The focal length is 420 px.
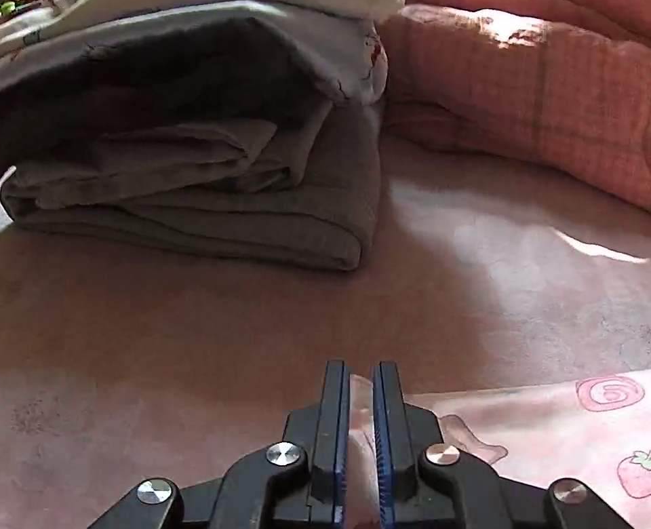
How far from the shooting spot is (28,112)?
8.02 inches

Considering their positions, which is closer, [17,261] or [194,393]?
[194,393]

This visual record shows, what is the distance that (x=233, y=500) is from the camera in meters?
0.065

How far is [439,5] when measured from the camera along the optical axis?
1.059ft

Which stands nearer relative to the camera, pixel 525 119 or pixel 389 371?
pixel 389 371

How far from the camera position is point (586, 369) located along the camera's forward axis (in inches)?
6.57

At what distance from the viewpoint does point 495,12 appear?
0.976 ft

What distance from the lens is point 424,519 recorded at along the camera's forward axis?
0.064 meters

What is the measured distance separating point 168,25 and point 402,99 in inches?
10.06

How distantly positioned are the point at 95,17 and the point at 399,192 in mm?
243

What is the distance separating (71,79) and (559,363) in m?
0.304

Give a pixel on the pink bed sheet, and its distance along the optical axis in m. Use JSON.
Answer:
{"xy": [87, 342], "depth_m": 0.190}

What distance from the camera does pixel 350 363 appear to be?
0.184m

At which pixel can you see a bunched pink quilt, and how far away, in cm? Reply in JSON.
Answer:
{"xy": [596, 70], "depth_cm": 26.3}

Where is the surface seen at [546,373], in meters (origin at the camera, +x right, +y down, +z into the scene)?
(0.102, 0.051, 0.169)

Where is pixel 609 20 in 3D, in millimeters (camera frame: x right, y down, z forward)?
(279, -248, 291)

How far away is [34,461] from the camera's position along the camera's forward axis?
0.441 ft

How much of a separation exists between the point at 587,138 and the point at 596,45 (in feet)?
0.282

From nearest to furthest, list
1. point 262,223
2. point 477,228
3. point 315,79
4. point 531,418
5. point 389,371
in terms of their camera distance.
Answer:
point 389,371 → point 531,418 → point 315,79 → point 262,223 → point 477,228
